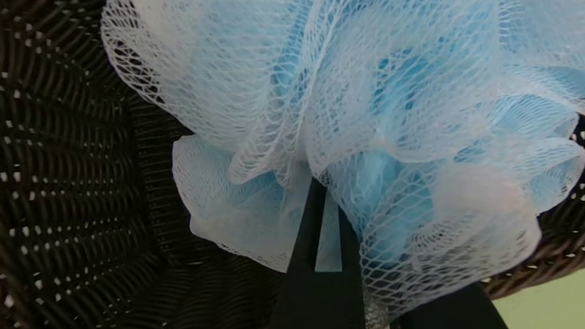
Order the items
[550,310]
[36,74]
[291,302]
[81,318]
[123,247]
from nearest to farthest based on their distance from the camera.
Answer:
[291,302] → [81,318] → [36,74] → [123,247] → [550,310]

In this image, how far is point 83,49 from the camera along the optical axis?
0.220 metres

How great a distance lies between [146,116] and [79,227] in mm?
98

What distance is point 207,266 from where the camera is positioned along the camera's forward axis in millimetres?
248

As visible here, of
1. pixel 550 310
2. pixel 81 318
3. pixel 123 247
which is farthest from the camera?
pixel 550 310

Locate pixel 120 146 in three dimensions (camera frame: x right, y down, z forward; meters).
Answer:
(-0.105, -0.011, 0.253)

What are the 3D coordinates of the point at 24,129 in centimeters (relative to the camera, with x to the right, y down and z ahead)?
(-11.8, -1.6, 18.4)

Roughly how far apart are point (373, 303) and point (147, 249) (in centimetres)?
19.8

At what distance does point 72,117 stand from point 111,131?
0.032m

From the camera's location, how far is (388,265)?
8.2 centimetres

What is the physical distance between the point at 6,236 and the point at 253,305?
10.5cm

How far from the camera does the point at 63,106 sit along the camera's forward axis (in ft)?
0.696

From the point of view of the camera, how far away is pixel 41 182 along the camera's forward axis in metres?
0.184

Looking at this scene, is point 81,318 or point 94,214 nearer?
point 81,318

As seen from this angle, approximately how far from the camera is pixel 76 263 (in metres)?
0.190

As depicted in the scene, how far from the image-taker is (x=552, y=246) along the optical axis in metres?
0.168

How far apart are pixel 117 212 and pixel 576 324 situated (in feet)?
1.013

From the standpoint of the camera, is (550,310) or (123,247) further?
(550,310)

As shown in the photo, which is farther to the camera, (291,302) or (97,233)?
(97,233)

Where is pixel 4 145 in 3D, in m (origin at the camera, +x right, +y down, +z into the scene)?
(-0.117, -0.008, 0.171)

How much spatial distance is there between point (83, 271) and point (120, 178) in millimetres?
67

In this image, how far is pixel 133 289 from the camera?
21.3cm

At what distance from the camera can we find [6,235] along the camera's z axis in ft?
0.529
